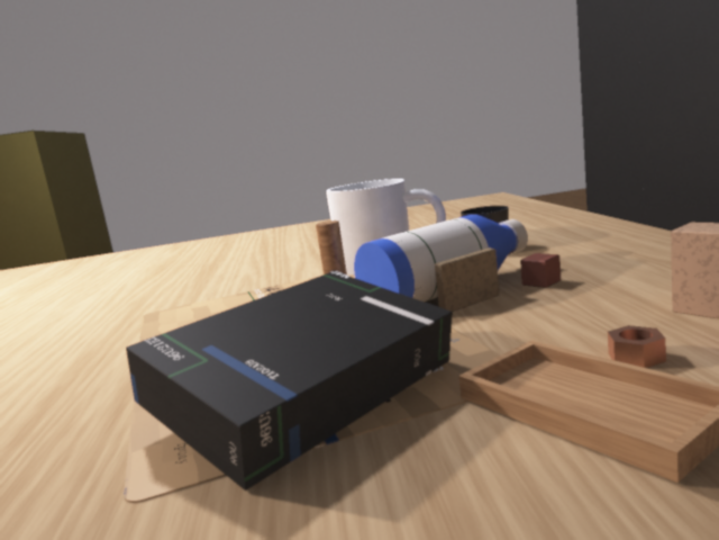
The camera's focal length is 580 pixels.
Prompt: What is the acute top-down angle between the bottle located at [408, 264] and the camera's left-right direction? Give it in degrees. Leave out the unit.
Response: 34

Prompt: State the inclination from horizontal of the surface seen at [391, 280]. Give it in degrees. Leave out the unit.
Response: 89

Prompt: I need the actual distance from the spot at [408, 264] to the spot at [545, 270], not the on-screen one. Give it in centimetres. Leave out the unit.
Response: 11

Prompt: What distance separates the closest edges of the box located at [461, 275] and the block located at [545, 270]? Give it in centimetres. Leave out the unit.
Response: 3

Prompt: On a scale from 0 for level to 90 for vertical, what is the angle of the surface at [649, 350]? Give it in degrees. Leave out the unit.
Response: 89

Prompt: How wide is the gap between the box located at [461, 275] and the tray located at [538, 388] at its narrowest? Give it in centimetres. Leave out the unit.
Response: 11

